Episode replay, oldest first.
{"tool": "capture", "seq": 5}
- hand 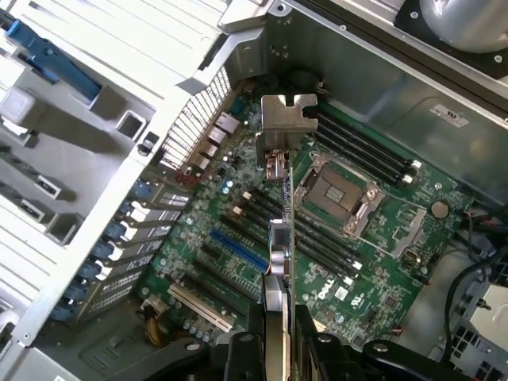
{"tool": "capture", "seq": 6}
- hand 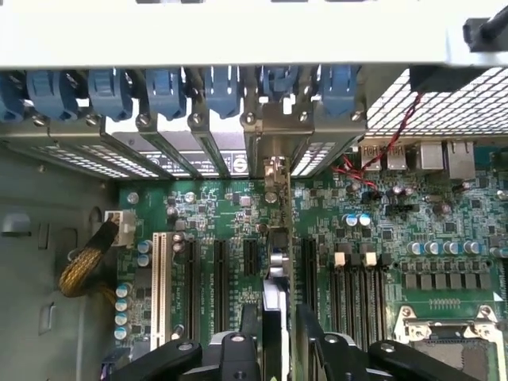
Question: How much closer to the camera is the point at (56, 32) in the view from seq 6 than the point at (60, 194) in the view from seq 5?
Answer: 310mm

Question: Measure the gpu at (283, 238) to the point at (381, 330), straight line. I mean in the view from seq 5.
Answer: approximately 283mm

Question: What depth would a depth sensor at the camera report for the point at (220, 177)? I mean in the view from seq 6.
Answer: approximately 226mm

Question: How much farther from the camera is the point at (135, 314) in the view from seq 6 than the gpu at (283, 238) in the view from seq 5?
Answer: 73mm

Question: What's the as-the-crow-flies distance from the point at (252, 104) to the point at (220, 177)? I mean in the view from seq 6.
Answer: approximately 112mm

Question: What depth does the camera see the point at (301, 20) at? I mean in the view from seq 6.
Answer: approximately 78mm

